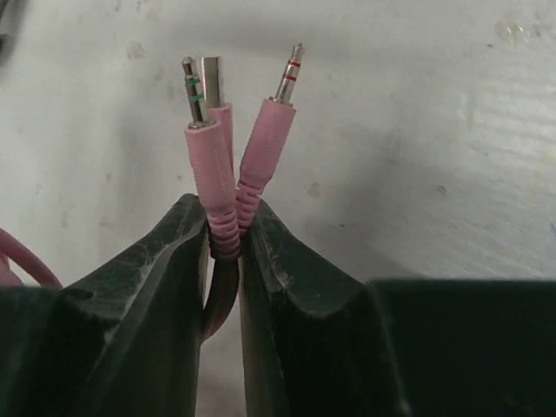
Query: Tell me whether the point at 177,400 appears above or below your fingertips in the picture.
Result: below
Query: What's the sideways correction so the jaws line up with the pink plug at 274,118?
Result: right 1.4 centimetres
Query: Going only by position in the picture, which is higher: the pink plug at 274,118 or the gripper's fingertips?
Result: the pink plug at 274,118
